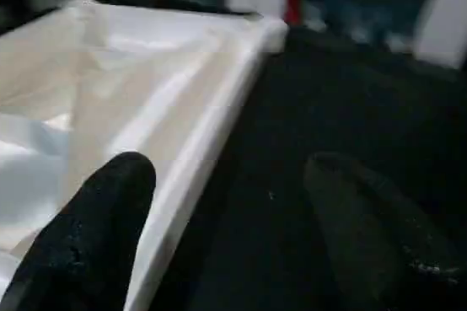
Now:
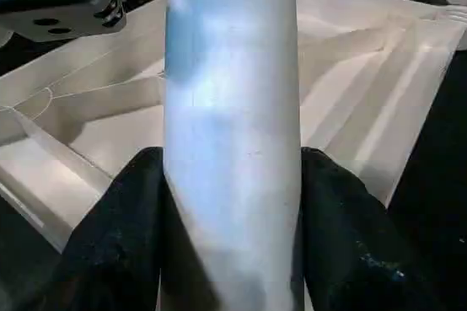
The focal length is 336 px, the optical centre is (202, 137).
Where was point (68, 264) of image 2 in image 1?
on the gripper
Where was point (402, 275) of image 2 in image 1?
on the gripper
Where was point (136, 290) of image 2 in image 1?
on the gripper
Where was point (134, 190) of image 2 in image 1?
on the gripper
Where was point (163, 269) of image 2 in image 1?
out of view
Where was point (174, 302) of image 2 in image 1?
out of view
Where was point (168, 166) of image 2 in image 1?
out of view
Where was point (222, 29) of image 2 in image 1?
out of view
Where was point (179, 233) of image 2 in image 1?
out of view
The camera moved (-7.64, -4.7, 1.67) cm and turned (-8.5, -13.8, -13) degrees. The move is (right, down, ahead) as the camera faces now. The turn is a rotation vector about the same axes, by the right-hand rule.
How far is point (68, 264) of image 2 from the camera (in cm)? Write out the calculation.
Match in image 1: it moves with the camera, so can't triangulate
Depth ≈ 6.2 cm
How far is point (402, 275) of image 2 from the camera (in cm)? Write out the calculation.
Match in image 1: it moves with the camera, so can't triangulate
Depth ≈ 5.8 cm
